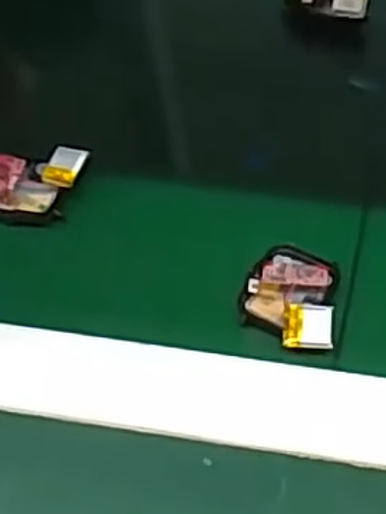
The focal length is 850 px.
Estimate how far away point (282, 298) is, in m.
0.38
